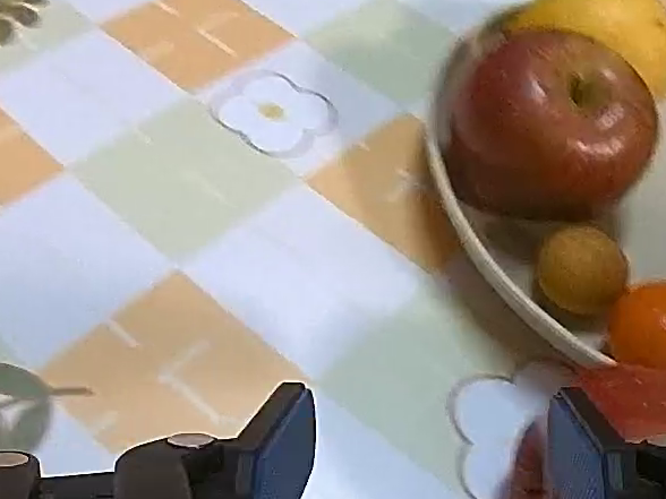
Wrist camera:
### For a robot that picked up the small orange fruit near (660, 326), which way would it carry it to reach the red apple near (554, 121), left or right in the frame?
left

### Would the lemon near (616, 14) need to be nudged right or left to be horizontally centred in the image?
left

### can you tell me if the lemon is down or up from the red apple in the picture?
up

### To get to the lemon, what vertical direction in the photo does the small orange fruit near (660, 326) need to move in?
up

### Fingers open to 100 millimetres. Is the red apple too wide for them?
no

